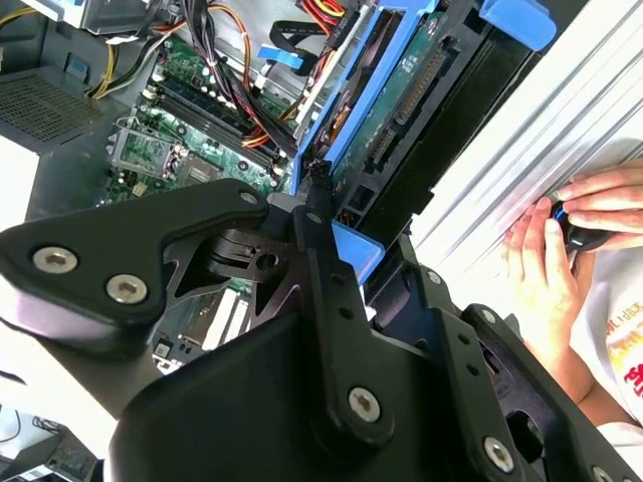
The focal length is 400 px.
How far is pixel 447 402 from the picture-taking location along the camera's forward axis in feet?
0.250

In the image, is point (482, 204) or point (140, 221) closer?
point (140, 221)

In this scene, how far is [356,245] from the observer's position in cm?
12.6

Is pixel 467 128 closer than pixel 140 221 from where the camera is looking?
No

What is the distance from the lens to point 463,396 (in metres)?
0.075

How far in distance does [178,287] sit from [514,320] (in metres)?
0.556

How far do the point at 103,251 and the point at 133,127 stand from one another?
0.399 meters

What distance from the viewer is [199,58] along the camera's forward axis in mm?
390

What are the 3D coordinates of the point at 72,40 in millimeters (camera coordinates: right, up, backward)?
(-249, 200, -398)

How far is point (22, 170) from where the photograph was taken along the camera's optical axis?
31.2cm

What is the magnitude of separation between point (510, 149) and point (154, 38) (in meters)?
0.382

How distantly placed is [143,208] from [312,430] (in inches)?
2.22

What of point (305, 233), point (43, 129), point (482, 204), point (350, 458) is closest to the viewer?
point (350, 458)

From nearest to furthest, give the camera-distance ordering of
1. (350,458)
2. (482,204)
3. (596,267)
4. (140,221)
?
(350,458)
(140,221)
(482,204)
(596,267)

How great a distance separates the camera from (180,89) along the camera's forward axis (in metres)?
0.397

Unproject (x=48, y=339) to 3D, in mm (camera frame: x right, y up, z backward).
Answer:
(-42, -16, -62)

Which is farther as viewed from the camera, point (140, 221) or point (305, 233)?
point (305, 233)

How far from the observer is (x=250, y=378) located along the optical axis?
0.216ft

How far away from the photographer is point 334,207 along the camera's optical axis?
13.7cm

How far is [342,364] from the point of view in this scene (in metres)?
0.069

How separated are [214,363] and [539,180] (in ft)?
1.564

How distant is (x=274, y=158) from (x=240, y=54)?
10.8 cm

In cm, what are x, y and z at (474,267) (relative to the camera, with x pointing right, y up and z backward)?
(20.1, -3.7, -51.5)
